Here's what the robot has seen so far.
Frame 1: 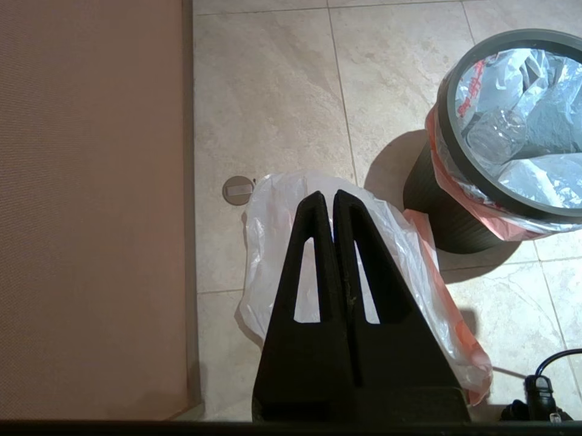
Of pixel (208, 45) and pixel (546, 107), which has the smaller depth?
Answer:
pixel (546, 107)
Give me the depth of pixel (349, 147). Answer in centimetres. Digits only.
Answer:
79.0
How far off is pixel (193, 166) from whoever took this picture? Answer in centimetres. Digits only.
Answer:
73.6
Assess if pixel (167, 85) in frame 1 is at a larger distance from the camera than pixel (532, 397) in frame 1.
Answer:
Yes
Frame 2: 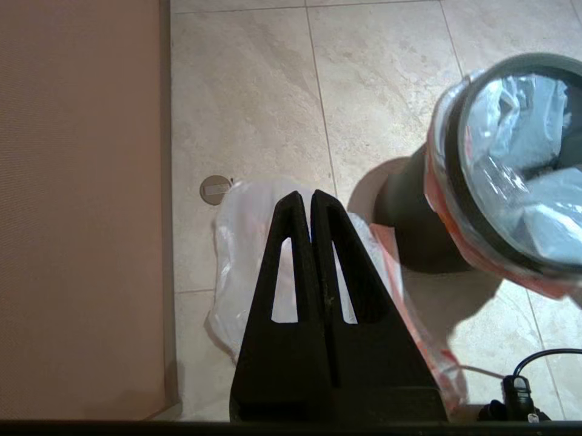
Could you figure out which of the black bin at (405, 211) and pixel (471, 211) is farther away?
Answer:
black bin at (405, 211)
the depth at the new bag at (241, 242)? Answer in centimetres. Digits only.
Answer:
66.7
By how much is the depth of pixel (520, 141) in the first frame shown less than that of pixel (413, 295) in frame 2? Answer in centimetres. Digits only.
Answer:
16.9
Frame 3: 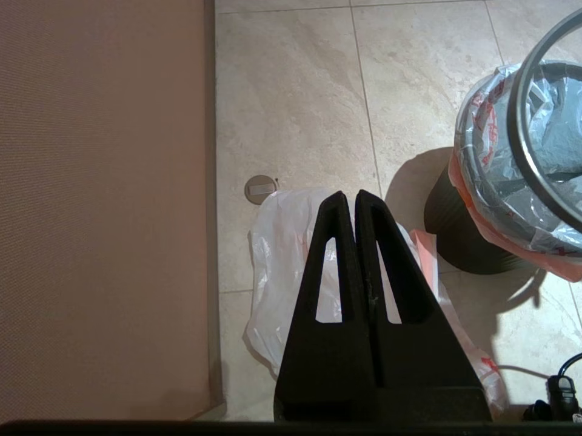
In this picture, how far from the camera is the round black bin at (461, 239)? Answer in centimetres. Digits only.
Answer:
59.1
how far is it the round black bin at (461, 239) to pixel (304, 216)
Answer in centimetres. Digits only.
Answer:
25.2
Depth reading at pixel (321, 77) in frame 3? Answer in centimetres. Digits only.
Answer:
84.9
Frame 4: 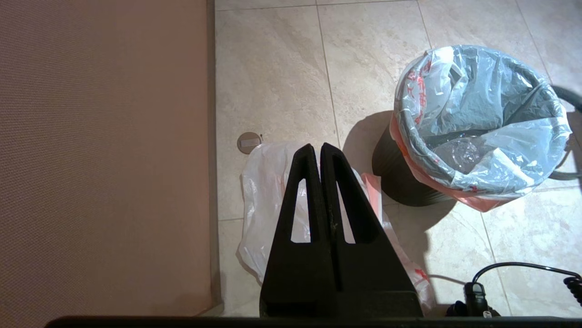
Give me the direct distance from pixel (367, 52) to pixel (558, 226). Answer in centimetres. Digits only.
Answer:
64.4
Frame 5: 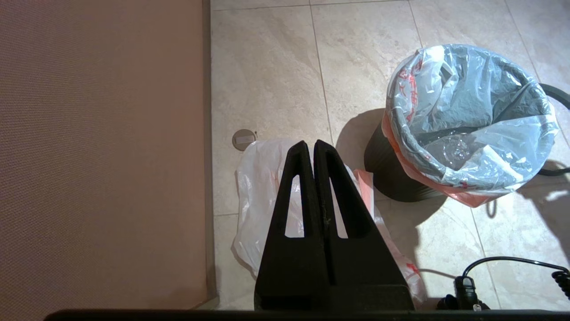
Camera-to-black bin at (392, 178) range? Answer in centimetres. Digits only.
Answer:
61.6
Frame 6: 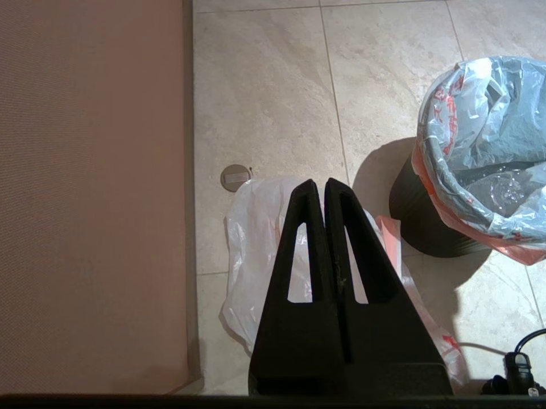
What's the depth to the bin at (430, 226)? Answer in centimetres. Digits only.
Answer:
58.4
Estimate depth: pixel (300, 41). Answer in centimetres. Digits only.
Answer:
88.6
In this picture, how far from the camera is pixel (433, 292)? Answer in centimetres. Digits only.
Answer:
66.3
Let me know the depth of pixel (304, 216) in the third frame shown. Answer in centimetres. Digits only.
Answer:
66.7
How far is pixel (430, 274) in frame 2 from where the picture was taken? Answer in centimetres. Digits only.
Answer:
71.0
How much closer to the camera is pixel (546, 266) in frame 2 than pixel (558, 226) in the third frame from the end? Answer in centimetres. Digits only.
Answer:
27.3
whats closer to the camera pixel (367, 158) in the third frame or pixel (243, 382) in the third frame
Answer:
pixel (243, 382) in the third frame
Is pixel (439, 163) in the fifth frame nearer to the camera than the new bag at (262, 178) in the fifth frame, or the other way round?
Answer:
pixel (439, 163) in the fifth frame
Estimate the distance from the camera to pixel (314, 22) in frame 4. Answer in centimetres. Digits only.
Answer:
90.4
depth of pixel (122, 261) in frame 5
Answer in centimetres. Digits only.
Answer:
31.1
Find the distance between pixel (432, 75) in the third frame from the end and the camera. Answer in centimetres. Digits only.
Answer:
48.0
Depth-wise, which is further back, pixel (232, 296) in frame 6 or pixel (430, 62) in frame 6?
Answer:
pixel (430, 62) in frame 6
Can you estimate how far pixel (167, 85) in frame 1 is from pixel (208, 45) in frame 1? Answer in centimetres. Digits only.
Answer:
29.9
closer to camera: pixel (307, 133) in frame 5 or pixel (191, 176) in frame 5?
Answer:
pixel (191, 176) in frame 5
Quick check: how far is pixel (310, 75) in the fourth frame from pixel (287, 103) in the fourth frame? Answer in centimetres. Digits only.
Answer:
11.2
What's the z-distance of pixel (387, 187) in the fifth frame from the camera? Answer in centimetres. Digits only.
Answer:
65.8
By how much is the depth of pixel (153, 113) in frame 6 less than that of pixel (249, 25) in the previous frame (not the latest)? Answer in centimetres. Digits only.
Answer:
35.5
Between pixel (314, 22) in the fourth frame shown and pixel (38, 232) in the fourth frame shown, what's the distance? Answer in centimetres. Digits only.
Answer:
88.5
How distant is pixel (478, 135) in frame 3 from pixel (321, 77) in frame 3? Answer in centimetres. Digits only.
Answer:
48.4
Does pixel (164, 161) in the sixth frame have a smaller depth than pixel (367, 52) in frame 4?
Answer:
Yes
